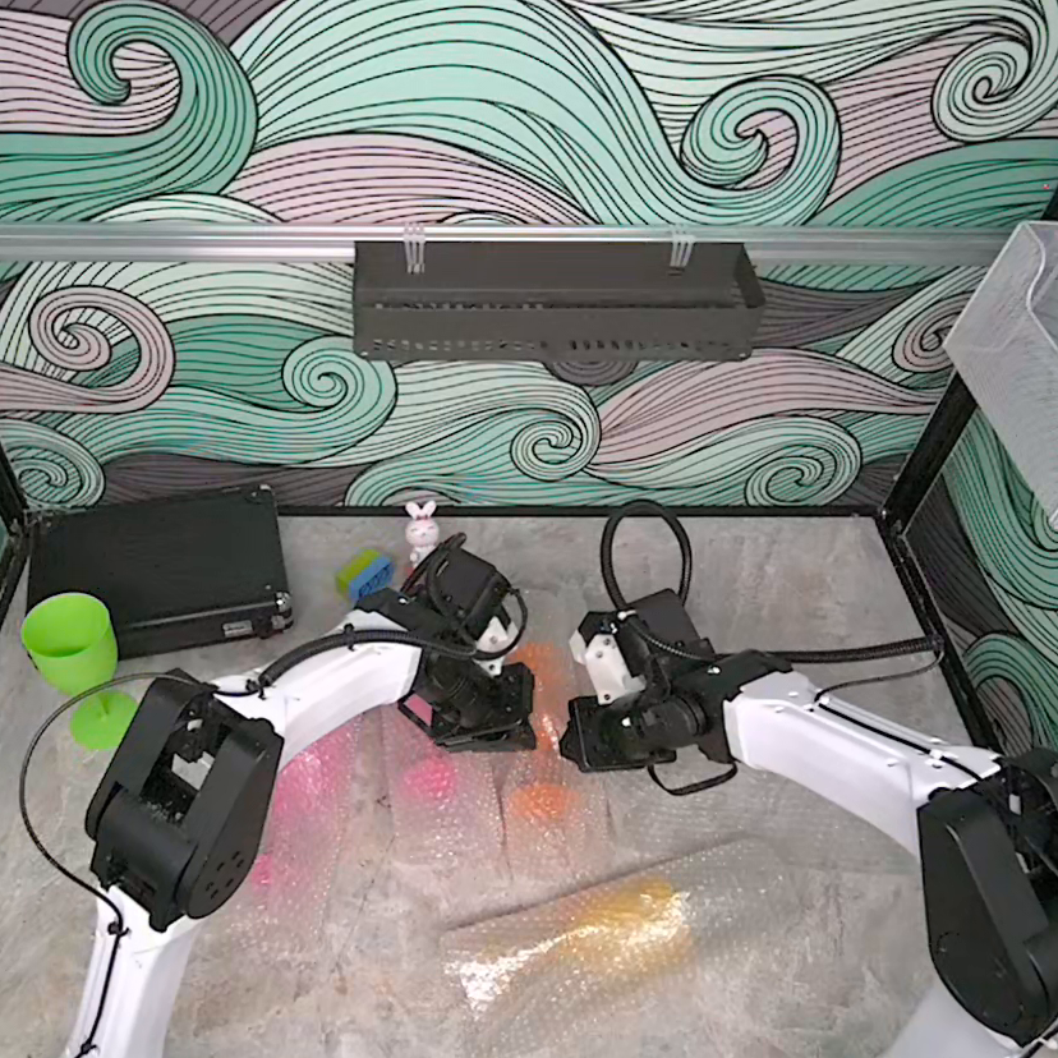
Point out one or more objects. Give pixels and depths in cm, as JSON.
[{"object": "bubble wrap of yellow glass", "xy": [718, 943], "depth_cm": 80.3}, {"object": "yellow wine glass wrapped", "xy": [645, 925], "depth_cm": 79.5}]
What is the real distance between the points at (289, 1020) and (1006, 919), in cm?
58.9
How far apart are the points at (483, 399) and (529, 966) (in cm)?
65.7
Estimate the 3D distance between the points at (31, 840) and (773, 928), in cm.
62.3
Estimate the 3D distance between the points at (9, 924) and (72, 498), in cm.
58.6
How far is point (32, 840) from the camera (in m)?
0.528
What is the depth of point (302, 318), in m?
1.074
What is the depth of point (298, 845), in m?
0.858
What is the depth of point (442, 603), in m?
0.781
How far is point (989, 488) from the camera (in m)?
1.094
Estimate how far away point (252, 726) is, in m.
0.563
